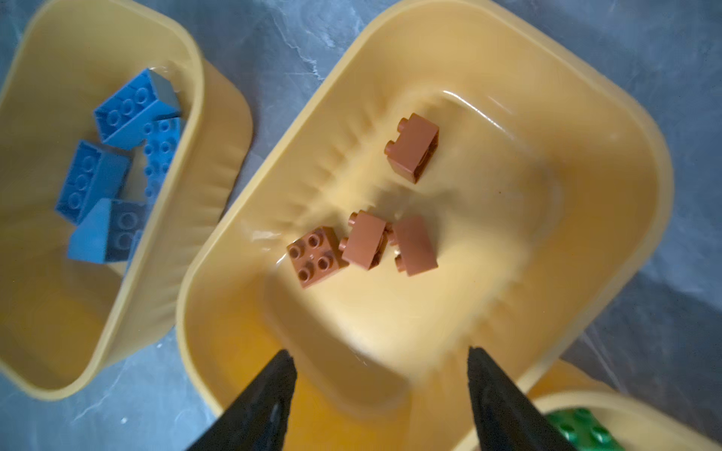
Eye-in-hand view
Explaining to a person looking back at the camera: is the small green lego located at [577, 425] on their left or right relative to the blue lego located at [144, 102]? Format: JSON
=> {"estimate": "left"}
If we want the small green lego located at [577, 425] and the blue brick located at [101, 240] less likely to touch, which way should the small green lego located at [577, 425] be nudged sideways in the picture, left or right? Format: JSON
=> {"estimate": "right"}
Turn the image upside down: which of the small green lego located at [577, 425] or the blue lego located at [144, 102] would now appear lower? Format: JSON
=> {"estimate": "the blue lego"}
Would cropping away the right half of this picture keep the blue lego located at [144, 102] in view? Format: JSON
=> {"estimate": "yes"}
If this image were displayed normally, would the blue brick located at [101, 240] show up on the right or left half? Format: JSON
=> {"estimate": "left"}
